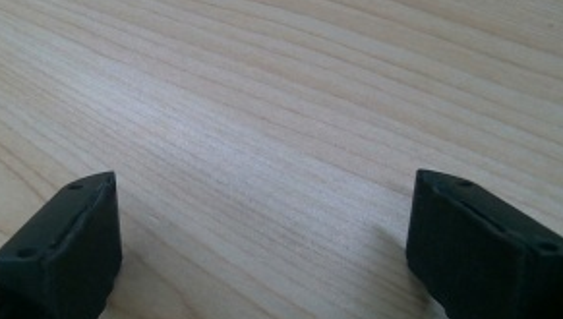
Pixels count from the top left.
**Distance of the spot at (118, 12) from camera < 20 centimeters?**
yes

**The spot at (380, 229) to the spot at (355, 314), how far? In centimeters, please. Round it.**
2 centimeters

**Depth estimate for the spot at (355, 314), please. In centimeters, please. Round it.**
10 centimeters

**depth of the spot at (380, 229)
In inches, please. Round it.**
4 inches

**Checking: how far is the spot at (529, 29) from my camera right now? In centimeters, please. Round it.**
16 centimeters

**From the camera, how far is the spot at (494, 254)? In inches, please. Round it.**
3 inches

